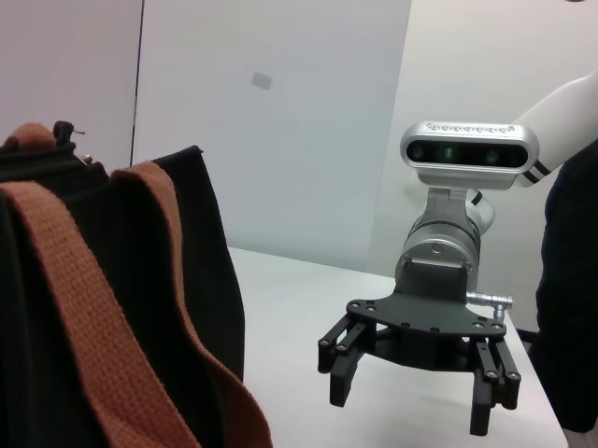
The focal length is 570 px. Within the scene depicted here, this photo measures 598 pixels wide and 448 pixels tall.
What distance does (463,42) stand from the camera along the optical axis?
5.727 ft

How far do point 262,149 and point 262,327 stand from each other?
35.6 cm

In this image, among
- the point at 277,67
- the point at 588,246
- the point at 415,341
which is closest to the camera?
the point at 415,341

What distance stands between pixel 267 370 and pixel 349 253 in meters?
0.40

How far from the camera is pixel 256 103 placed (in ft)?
2.79

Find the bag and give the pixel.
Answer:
[93, 309]

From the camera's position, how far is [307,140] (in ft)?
2.76

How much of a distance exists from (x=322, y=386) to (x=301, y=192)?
1.415 feet

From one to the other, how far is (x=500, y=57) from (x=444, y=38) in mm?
177

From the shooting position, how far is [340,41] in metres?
0.80

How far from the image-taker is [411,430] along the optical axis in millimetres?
422

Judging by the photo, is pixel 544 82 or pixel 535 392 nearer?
pixel 535 392

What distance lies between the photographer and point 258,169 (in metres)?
0.87

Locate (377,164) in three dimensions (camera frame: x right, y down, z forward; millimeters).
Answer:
(122, -90, 825)

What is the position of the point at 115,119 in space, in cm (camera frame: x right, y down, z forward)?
(-26.8, -16.3, 86.5)

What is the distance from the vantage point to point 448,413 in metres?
0.45

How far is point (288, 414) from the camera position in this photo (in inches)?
16.58

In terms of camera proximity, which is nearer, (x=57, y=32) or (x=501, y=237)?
(x=57, y=32)
